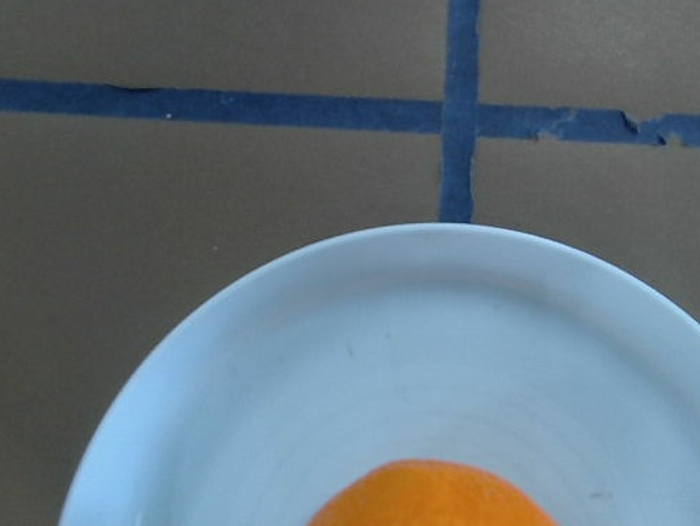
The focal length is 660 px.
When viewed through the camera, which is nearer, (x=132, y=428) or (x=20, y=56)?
(x=132, y=428)

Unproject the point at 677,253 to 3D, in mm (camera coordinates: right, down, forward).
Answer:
(91, -3, 178)

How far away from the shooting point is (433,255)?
17.0 centimetres

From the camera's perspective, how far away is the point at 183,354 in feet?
0.558

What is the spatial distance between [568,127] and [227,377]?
4.61 inches

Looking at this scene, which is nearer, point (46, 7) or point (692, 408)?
point (692, 408)

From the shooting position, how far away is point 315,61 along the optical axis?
19.1 centimetres

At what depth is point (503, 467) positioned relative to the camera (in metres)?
0.174

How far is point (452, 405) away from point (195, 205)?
0.298 ft

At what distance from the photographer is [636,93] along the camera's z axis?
18.3 cm

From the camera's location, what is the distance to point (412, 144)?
0.186m

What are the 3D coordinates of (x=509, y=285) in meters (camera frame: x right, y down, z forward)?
(0.042, 0.006, 0.172)

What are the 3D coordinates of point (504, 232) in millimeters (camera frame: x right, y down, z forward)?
(39, -8, 164)

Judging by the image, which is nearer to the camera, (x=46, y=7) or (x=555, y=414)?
(x=555, y=414)

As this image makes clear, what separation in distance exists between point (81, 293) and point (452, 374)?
10.6cm

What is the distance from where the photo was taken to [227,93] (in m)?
0.192

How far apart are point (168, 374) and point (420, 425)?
67mm

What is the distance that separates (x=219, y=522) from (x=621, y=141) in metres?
0.152

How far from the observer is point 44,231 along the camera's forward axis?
19.1 centimetres

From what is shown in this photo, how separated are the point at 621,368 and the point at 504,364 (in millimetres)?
30

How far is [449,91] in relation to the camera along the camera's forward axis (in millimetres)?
187
